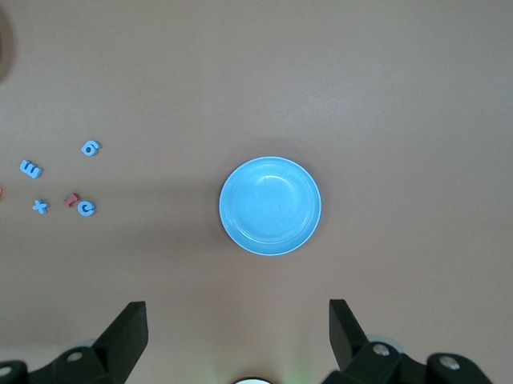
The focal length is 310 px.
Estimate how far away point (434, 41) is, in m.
0.565
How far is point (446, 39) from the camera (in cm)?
56.4
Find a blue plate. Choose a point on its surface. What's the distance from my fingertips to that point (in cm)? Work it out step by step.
Where the fingertips would meet: pixel (237, 306), depth ≈ 16.4 cm
Blue plate: pixel (270, 205), depth ≈ 62.5 cm
Forward = object depth - fingertip depth = 62.5 - 16.4 = 46.1 cm
Right of the fingertips ≈ 3.5 cm
Down from the fingertips ≈ -3.6 cm
Total distance = √(forward² + right² + down²) = √(46.1² + 3.5² + (-3.6)²) = 46.4 cm
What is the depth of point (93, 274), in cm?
66.8
